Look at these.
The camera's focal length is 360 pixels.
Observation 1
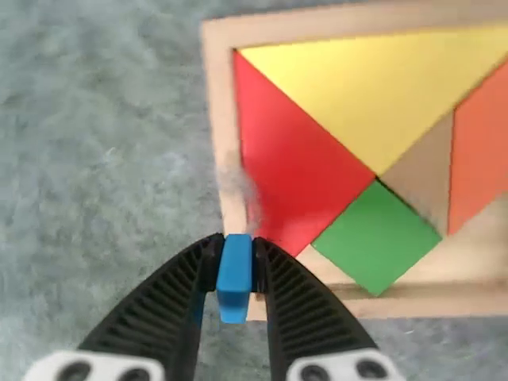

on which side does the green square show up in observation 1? Right.
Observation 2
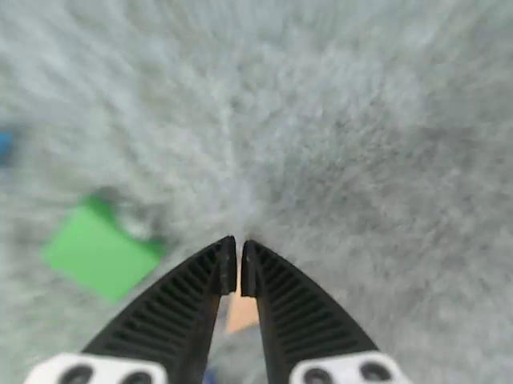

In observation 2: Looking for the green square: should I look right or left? Left.
